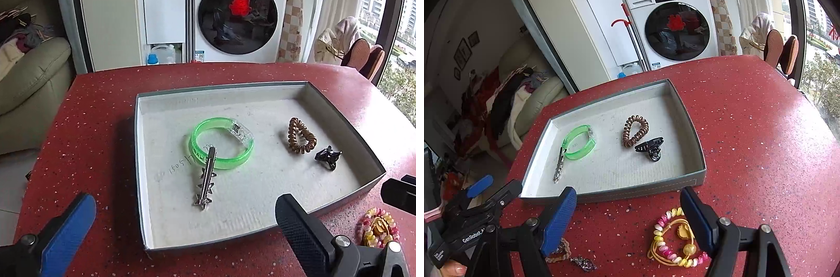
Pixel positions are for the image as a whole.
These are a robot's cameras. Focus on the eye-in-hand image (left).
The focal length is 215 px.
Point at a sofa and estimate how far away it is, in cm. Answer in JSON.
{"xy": [19, 75], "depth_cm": 63.0}
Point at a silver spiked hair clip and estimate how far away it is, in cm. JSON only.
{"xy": [205, 179], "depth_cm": 20.9}
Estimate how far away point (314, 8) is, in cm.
117.7
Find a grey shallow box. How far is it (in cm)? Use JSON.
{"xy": [345, 123], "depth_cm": 24.9}
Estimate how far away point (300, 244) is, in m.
0.07
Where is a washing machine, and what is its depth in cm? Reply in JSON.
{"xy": [237, 9], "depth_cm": 106.9}
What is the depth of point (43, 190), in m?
0.21
